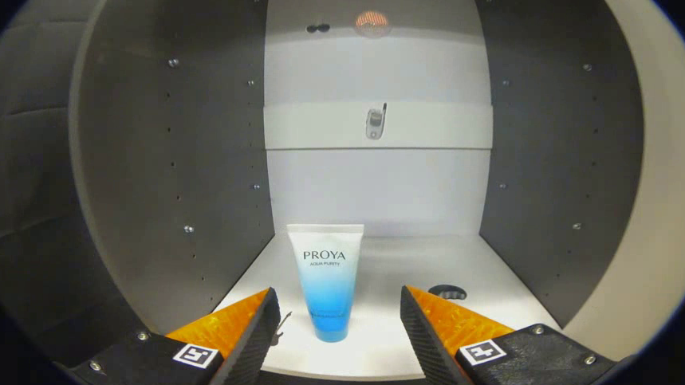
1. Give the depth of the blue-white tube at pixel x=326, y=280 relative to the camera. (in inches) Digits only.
6.6
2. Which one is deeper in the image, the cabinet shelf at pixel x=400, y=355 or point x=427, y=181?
point x=427, y=181
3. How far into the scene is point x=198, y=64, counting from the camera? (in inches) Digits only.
7.3
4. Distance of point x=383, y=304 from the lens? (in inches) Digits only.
9.6
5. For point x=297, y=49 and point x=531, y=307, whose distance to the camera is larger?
point x=297, y=49
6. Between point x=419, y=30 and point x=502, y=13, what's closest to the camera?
point x=502, y=13
